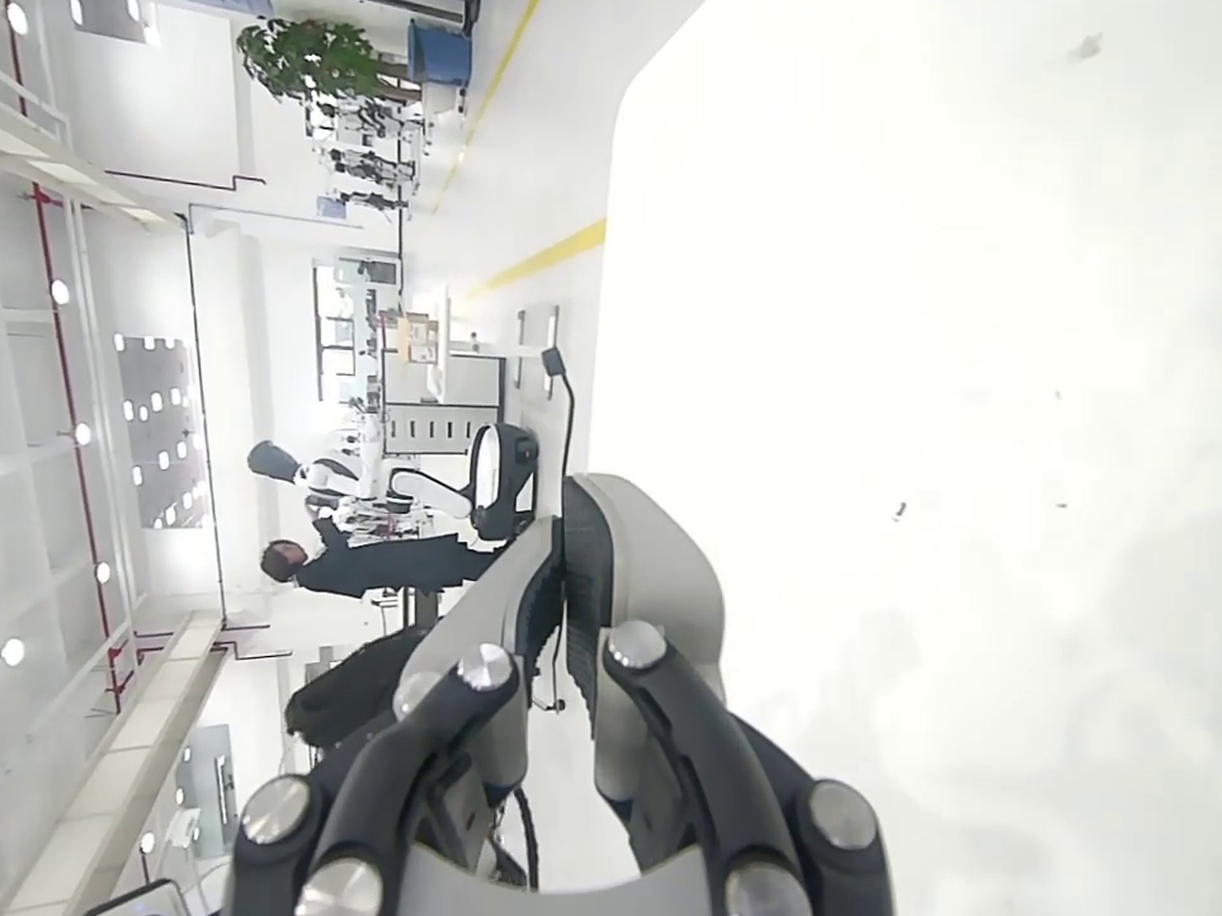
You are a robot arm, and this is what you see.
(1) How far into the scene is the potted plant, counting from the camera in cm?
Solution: 428 cm
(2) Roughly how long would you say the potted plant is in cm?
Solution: 104 cm
